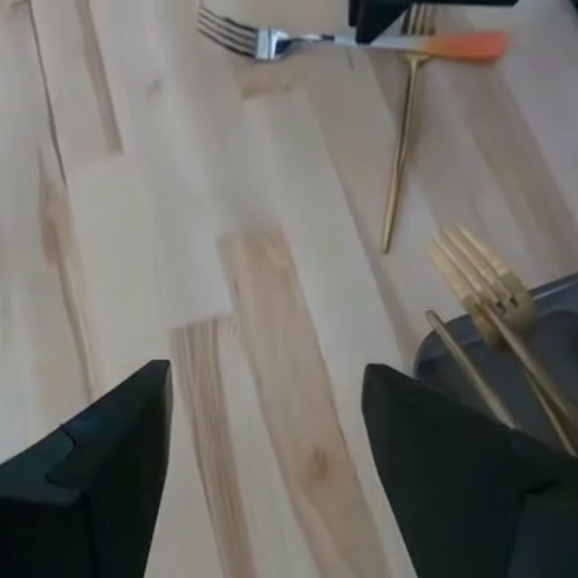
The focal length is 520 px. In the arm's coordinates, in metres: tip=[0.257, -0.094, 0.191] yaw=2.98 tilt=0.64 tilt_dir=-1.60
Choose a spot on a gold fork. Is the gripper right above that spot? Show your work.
Gold fork: at (490, 289)
Where the gripper would land: (275, 424)
Offset right in the image ≈ 0.095 m
Offset up in the image ≈ 0.052 m
Image right, in the arm's axes = (cos(yaw), sin(yaw)) = (cos(2.98), sin(2.98)) = (-0.987, 0.161)
Image up, in the arm's axes = (-sin(yaw), cos(yaw)) = (-0.161, -0.987)
Move = offset right · image right + offset up · image up = 0.095 · (-0.987, 0.161) + 0.052 · (-0.161, -0.987) = (-0.102, -0.036) m
Goal = tip + move = (0.257, -0.094) + (-0.102, -0.036) = (0.155, -0.130) m
Length of the move = √((-0.102)² + (-0.036)²) = 0.108 m
Lined up (within 0.02 m)? 0.108 ≥ 0.02, so no
